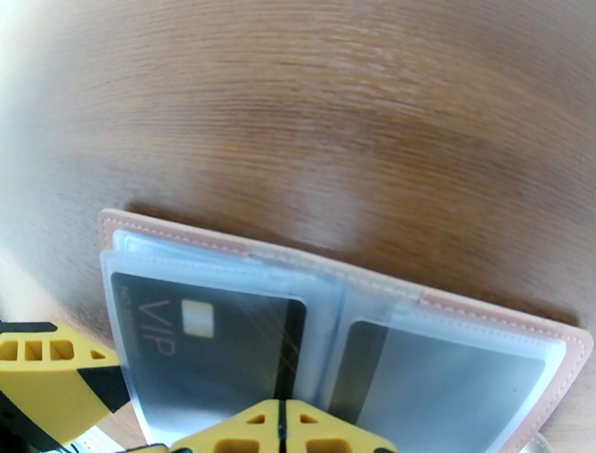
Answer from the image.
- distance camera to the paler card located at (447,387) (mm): 67
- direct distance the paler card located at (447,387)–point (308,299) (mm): 44
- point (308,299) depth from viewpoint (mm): 72
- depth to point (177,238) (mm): 87
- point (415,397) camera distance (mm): 71
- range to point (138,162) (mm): 87
